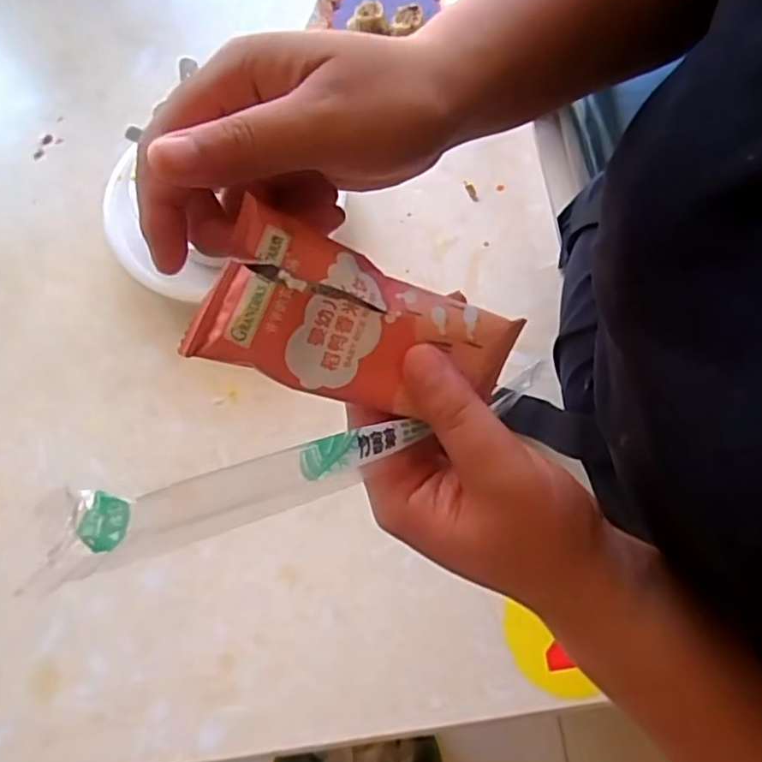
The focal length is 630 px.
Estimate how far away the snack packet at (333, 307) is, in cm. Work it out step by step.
Edges: (220, 276), (490, 399)
True span ≈ 10.4 cm
Span in pixels = √((490 − 220)² + (399 − 276)²) = 297 px
Depth = focal length × true span ÷ span in pixels = 630 × 10.4 ÷ 297 = 22.1 cm
